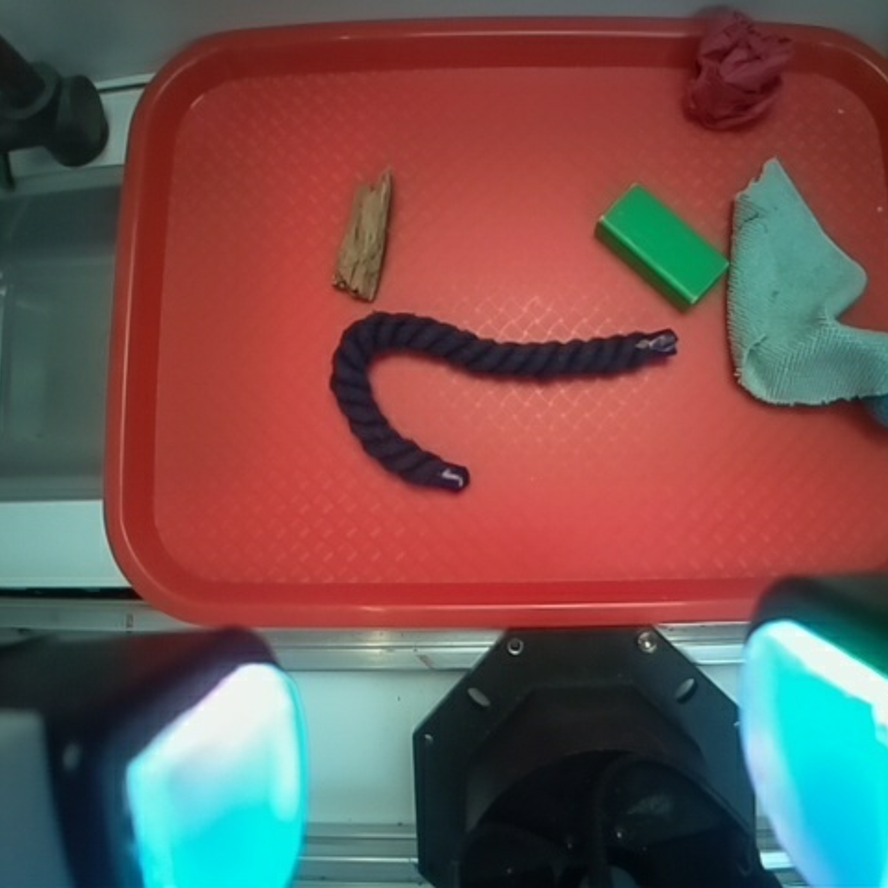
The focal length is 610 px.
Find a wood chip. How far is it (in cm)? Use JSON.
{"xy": [367, 235], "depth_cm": 28.2}
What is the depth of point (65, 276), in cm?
29.7
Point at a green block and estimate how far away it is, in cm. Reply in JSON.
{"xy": [661, 243], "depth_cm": 28.6}
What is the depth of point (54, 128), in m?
0.281
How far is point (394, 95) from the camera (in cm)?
30.7
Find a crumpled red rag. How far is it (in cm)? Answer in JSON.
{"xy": [735, 71], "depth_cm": 27.6}
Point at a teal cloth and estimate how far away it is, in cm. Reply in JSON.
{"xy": [800, 304], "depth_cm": 28.2}
